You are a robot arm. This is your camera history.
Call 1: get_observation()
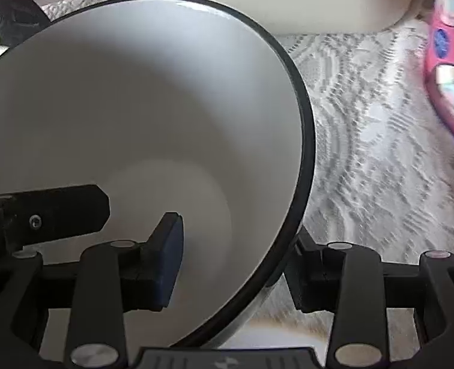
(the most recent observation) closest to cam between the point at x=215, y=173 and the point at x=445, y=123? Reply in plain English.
The nearer to the camera, of the point at x=215, y=173 and the point at x=445, y=123, is the point at x=215, y=173.
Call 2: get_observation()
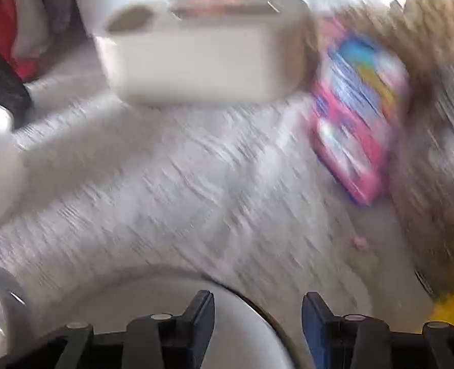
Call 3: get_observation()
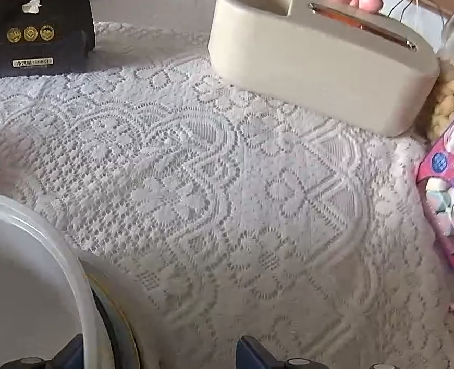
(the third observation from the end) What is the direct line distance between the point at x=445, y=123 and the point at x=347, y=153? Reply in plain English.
distance from the point at x=445, y=123 to the point at x=347, y=153 is roughly 7.7 centimeters
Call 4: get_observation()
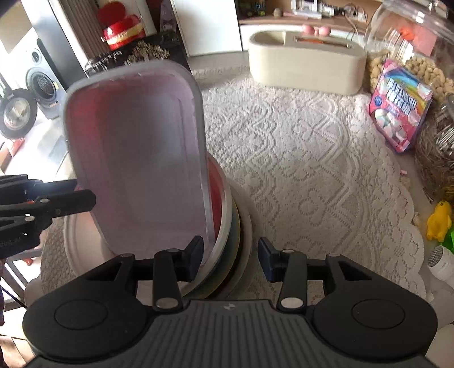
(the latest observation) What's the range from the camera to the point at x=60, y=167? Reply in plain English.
The distance from the camera to the point at x=60, y=167 is 106.5 centimeters.
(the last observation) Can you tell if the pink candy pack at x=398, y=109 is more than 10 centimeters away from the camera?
yes
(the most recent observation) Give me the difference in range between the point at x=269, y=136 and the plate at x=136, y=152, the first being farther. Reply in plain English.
The additional distance from the camera to the point at x=269, y=136, beyond the plate at x=136, y=152, is 17.1 centimeters.
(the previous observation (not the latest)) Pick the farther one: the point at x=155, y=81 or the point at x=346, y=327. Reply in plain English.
In terms of distance to the camera, between the point at x=155, y=81 and the point at x=346, y=327 the larger belongs to the point at x=155, y=81.
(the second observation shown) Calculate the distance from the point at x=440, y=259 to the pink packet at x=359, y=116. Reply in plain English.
As the crow flies, the point at x=440, y=259 to the pink packet at x=359, y=116 is 14.7 centimeters.
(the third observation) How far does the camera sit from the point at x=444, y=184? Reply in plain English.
The distance from the camera to the point at x=444, y=184 comes out to 35.3 centimeters.
